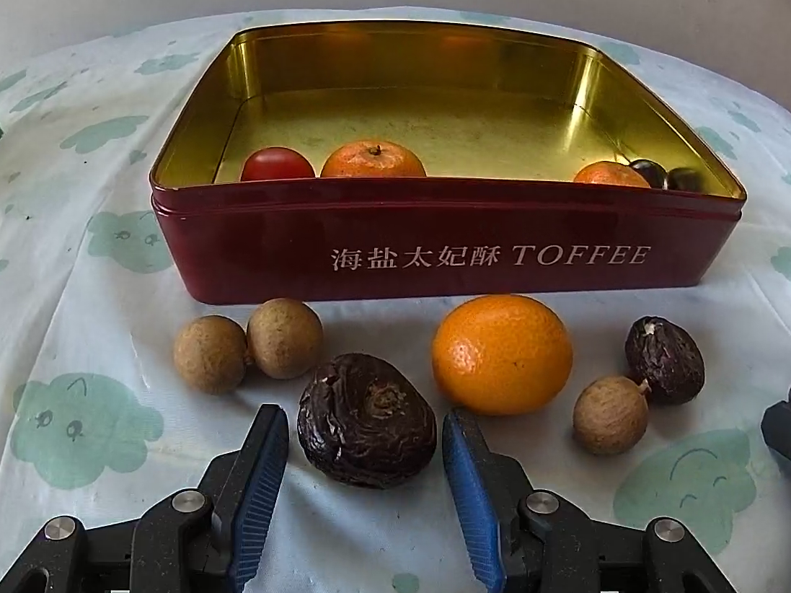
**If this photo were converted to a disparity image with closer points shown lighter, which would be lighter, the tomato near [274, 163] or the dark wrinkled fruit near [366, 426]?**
The dark wrinkled fruit.

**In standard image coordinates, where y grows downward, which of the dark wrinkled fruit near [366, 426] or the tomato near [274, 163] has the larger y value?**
The dark wrinkled fruit.

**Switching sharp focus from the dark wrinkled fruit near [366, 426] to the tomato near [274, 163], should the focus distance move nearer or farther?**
Farther.

